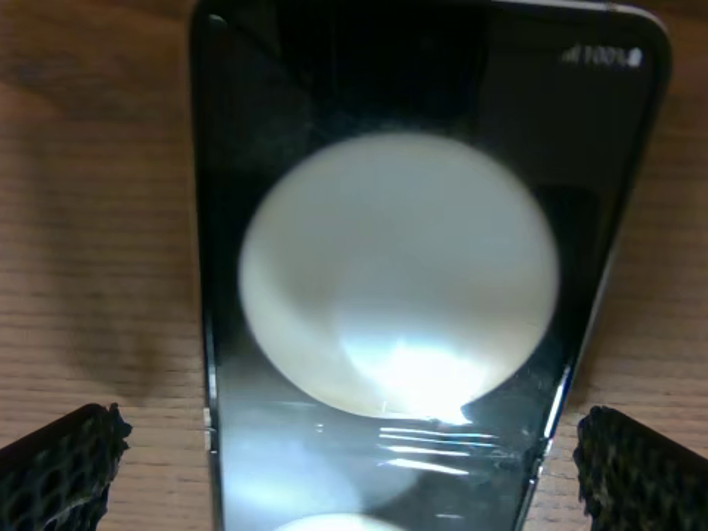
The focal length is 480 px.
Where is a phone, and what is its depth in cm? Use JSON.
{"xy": [518, 81], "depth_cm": 7.2}
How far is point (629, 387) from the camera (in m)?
0.099
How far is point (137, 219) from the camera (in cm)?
8.8
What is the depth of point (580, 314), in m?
0.088
